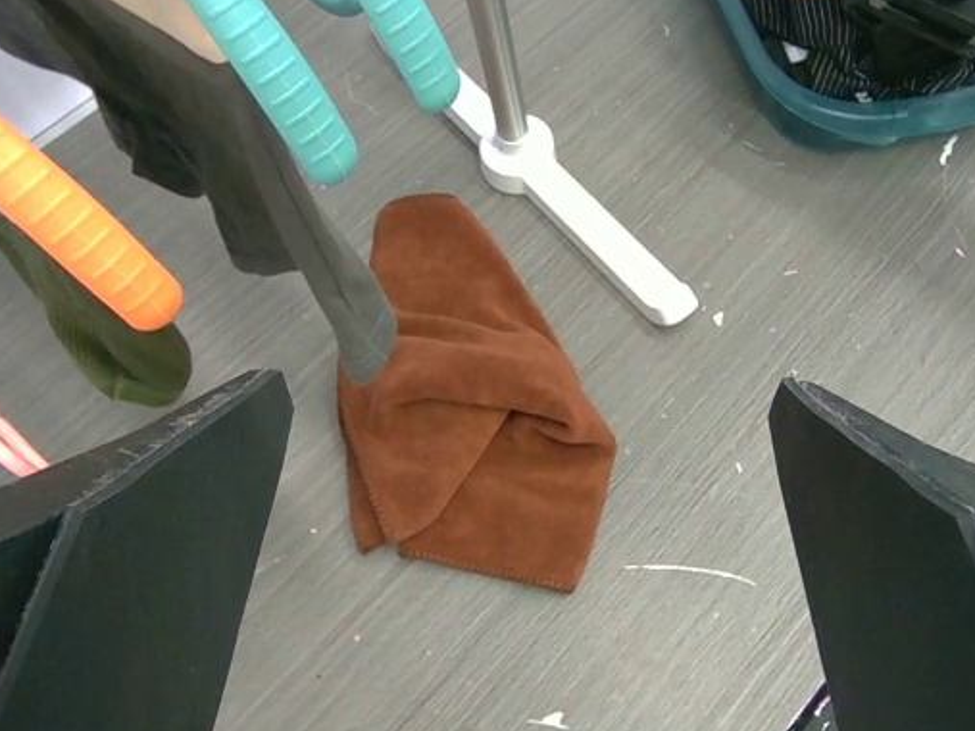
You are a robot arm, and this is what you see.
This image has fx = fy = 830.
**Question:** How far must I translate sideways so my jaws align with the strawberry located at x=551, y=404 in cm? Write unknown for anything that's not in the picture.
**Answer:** unknown

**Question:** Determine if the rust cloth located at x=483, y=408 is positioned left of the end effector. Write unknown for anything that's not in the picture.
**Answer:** Yes.

